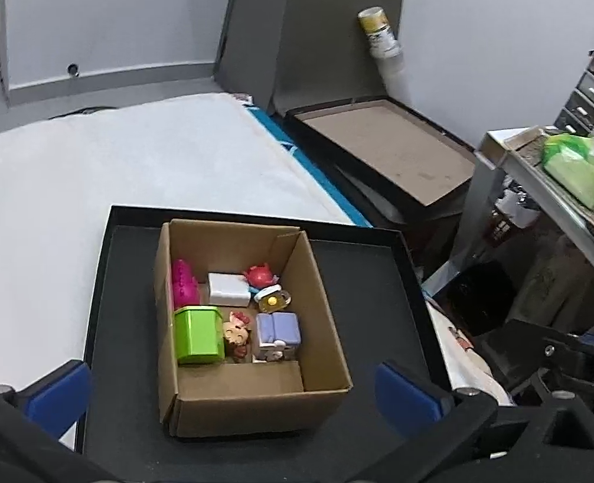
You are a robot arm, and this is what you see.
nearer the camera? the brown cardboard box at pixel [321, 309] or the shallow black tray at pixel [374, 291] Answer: The brown cardboard box
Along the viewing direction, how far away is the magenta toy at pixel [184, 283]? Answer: 44.7 centimeters
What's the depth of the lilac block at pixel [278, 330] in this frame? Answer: 44.3 centimeters
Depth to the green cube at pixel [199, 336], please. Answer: 40.2 centimeters
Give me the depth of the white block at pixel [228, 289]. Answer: 48.3 centimeters
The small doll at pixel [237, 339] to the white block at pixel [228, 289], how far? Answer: 6.6 centimeters
